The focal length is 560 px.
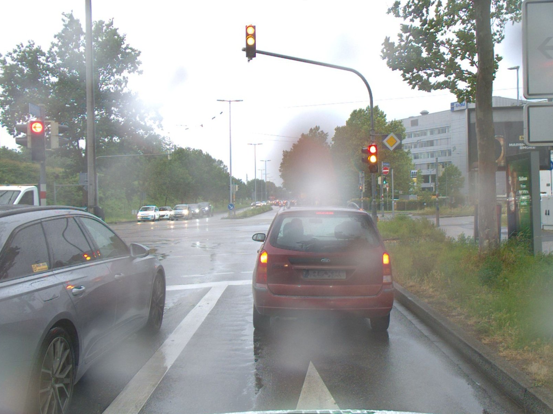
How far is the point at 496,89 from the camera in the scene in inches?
271

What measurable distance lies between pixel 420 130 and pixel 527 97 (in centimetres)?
134

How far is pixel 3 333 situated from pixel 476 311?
5421mm

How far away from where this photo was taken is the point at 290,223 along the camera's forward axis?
6.16 metres

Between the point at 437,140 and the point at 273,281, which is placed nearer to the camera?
the point at 273,281

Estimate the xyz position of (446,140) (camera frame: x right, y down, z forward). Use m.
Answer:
(2.17, -0.82, 7.07)

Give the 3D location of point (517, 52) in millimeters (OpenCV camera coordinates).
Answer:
(2977, -1819, 6756)

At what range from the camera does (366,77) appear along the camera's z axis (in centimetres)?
1665

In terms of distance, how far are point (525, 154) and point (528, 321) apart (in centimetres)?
198

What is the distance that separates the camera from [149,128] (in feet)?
216

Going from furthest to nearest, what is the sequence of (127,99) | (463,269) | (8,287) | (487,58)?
(127,99) > (463,269) > (487,58) > (8,287)

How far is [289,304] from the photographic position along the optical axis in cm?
607

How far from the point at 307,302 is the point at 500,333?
8.68 ft

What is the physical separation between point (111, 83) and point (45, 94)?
26.5 ft

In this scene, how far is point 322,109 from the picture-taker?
16.8 metres

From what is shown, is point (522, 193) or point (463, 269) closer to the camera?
point (522, 193)

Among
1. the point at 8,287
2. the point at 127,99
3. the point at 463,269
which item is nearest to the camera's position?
the point at 8,287

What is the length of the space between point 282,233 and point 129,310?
71.7 inches

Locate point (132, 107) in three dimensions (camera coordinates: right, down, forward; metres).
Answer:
(-17.38, -11.53, 68.50)

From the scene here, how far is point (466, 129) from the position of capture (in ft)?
22.8

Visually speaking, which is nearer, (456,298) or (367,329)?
(367,329)

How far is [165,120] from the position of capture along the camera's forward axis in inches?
2579

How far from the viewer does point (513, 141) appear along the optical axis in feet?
22.6
